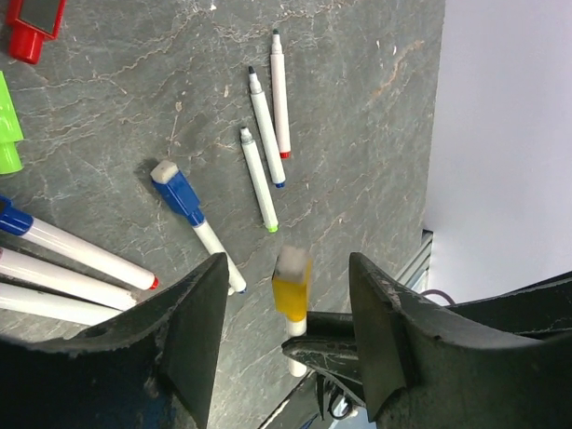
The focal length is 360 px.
> What's the z-distance of the spot at 459,207 from the camera (cm)? Just the number.
65.2
> How far off is the spot at 185,83 from the spot at 459,207 (cm)? Just the number.
59.0
> Tell me the distance from the camera to the spot at 185,83. I need it in cm. Just the number.
19.6
> Depth estimate for the spot at 247,65, please. I need it in cm. Just the number.
23.0
